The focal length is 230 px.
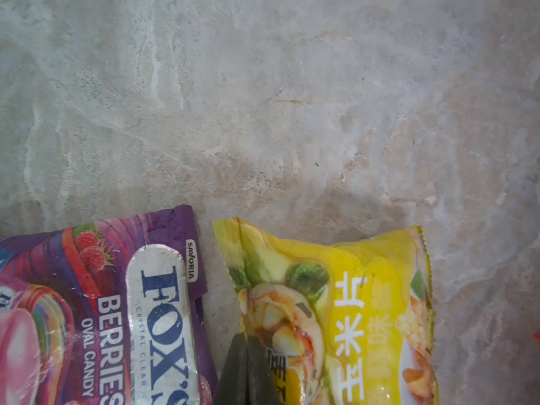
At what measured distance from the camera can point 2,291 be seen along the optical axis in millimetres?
95

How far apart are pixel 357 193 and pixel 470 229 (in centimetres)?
9.0

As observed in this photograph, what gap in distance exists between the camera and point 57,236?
4.29 inches

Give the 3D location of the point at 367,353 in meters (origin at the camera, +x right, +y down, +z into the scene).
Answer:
(0.042, 0.063, 0.103)

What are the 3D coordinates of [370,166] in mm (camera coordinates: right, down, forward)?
(72, -24, 179)

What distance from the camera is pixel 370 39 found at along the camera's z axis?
0.194 m

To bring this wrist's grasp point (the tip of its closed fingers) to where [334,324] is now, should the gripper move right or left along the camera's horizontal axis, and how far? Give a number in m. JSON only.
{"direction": "right", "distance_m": 0.040}

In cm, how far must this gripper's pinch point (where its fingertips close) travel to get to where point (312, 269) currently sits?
4.3

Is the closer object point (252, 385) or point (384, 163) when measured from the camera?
point (252, 385)

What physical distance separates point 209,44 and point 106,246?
14.9cm

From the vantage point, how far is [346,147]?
177 millimetres

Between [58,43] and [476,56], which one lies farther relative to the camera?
[476,56]

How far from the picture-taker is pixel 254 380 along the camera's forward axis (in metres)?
0.064

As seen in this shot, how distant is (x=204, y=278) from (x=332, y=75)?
167 mm

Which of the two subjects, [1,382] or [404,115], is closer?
[1,382]

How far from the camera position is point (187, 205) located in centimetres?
13.5

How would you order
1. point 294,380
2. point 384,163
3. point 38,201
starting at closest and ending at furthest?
point 294,380 → point 38,201 → point 384,163

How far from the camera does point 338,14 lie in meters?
0.191

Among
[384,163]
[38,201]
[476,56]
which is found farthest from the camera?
[476,56]

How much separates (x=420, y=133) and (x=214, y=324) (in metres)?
0.201

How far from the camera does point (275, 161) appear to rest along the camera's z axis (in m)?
0.165

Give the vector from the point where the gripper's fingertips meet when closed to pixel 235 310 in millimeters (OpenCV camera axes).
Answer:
(-11, 12, 55)

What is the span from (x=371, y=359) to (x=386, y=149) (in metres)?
0.136

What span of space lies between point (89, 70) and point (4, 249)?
12.1cm

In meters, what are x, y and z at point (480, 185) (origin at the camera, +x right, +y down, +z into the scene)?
(0.158, -0.011, 0.194)

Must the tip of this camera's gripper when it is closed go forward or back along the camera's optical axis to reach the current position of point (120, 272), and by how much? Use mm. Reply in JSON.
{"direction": "forward", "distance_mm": 23}

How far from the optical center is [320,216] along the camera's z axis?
166mm
